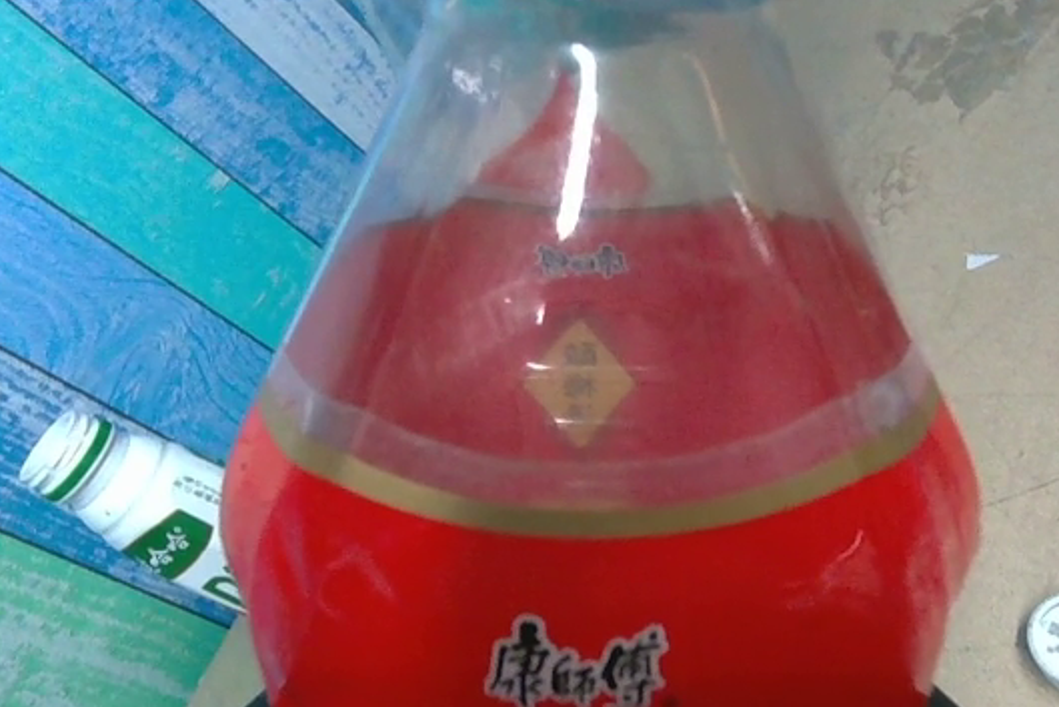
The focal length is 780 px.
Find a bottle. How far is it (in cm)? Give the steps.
Pixel: (139, 491)
Opposite edges: (125, 550), (182, 447)
Size in pixels = sqrt((182 - 125)**2 + (550 - 447)**2) = 118 px
Actual size ~ 5.1 cm
Depth = focal length * actual size / size in pixels = 780 * 5.1 / 118 = 33.7 cm
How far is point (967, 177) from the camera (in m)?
0.374
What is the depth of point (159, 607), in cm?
54.1
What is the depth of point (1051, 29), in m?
0.398
